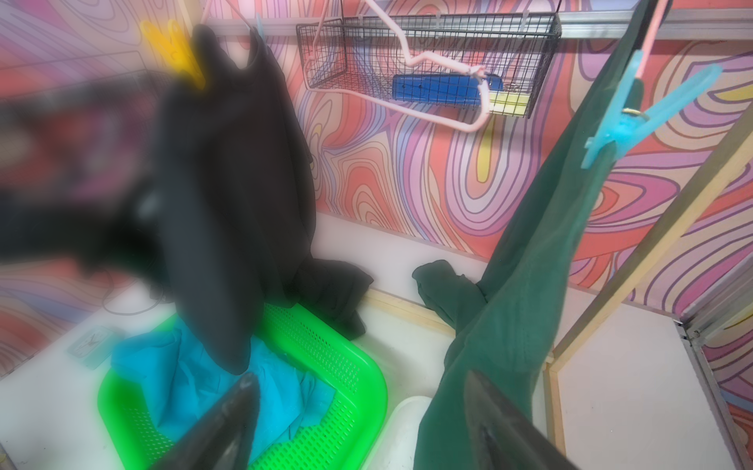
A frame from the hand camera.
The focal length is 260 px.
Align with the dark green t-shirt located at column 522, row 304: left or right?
right

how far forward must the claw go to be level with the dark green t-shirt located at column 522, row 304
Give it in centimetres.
5.1

